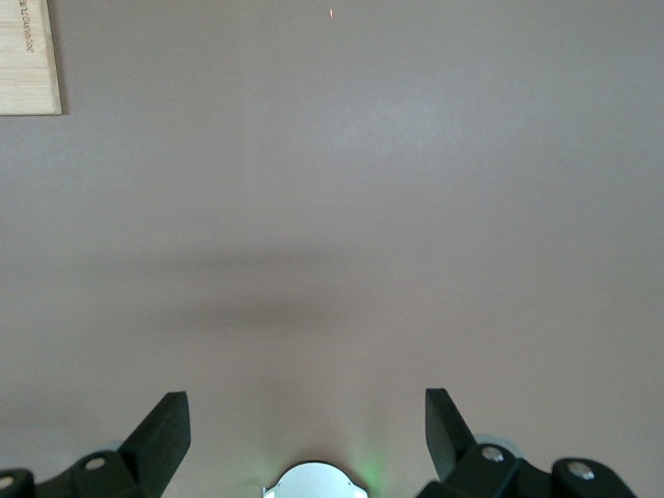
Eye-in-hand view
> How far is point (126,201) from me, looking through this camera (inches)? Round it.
Estimated at 25 in.
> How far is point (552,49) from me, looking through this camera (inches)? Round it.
Estimated at 23 in.
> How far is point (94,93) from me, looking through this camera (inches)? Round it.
Estimated at 24 in.
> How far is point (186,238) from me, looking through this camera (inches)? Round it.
Estimated at 25 in.
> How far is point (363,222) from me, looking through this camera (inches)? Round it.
Estimated at 25 in.
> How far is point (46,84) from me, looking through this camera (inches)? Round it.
Estimated at 24 in.
